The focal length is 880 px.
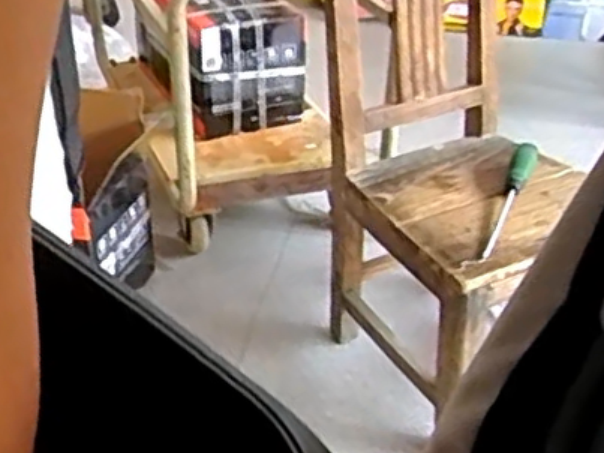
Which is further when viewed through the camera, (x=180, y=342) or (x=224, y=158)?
(x=224, y=158)

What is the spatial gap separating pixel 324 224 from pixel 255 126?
218 mm

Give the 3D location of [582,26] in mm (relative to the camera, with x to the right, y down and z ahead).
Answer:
(805, -573, 2550)

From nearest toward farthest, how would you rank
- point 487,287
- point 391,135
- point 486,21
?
point 487,287 < point 486,21 < point 391,135

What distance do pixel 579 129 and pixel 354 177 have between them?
104.9 centimetres

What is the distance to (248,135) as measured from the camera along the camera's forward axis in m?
1.562

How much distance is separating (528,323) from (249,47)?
4.499 ft

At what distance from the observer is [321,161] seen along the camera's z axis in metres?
1.590

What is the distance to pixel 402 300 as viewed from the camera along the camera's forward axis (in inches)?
54.40

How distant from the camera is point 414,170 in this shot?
114.5 cm

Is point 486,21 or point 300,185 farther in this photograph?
point 300,185

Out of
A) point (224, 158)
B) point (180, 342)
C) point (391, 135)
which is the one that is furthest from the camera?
point (224, 158)

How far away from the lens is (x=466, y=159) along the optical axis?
117.4cm

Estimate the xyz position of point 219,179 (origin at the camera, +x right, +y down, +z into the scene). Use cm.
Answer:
(-14.1, -8.0, 150.2)

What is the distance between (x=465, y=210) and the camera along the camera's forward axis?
1.054 metres

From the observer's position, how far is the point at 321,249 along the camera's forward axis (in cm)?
159.3

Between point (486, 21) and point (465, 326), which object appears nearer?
point (465, 326)

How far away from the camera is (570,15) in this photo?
8.498 feet

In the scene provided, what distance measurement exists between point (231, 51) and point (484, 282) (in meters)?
0.773

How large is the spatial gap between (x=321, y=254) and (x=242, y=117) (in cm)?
28.3

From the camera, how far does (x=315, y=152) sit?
5.207 feet

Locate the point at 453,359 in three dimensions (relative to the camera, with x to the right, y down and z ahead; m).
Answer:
(0.173, 0.152, 0.998)

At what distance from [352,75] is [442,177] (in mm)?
172
